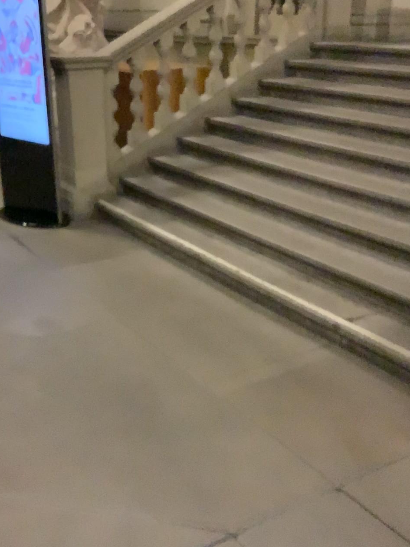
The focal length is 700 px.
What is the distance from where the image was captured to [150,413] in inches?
121

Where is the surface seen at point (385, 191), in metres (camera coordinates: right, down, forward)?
(1.10, -0.50, 4.35)

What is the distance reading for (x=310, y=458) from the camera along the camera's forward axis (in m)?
2.77

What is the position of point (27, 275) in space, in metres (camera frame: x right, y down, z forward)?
(-1.18, 0.02, 4.60)

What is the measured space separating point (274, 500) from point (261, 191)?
2814 mm

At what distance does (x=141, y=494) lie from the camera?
255 centimetres

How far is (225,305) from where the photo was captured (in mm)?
4183

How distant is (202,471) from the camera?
2683mm

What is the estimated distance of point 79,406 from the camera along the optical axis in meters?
3.10

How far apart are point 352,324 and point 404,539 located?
1455 mm

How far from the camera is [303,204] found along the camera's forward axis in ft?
15.4

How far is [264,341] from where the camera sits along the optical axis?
3744 mm

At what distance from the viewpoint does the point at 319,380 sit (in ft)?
11.0

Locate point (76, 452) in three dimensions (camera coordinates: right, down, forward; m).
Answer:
(-0.52, 0.72, 2.78)
